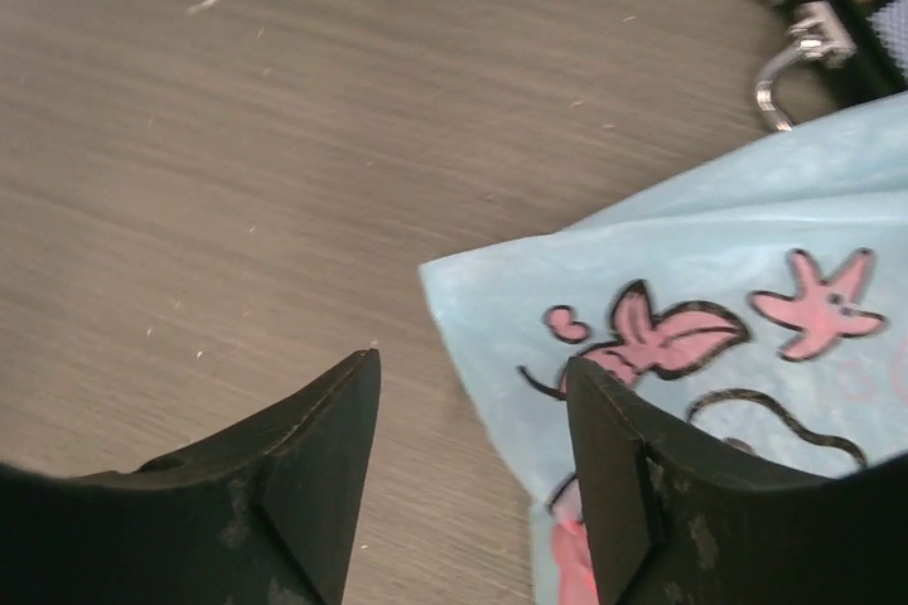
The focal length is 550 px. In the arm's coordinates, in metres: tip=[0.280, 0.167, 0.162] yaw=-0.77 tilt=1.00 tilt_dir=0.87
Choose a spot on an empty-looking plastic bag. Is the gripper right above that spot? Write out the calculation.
Empty-looking plastic bag: at (781, 290)
Where the gripper would land: (495, 366)
Gap right in the image ≈ 0.131 m
Gap up in the image ≈ 0.036 m
Image right, in the arm's axes = (cos(yaw), sin(yaw)) = (cos(-0.77), sin(-0.77)) = (0.718, -0.696)
Image up, in the arm's axes = (-sin(yaw), cos(yaw)) = (0.696, 0.718)
Move = gap right * image right + gap up * image up = 0.131 * (0.718, -0.696) + 0.036 * (0.696, 0.718) = (0.119, -0.065) m
Goal = tip + move = (0.280, 0.167) + (0.119, -0.065) = (0.399, 0.102) m
Length of the move = sqrt(0.119^2 + (-0.065)^2) = 0.136 m
Lined up (within 0.02 m)? 0.136 >= 0.02, so no
